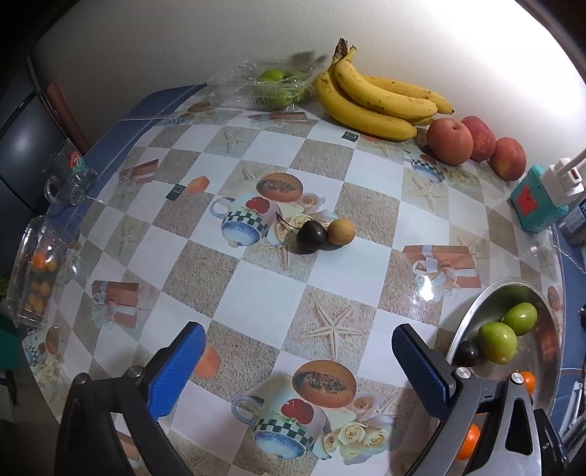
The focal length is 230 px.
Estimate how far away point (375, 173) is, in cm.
24.3
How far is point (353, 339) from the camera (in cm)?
17.7
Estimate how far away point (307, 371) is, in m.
0.17
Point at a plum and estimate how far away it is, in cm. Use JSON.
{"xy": [311, 236], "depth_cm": 19.7}
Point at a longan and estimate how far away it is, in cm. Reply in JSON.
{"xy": [341, 231], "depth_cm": 19.4}
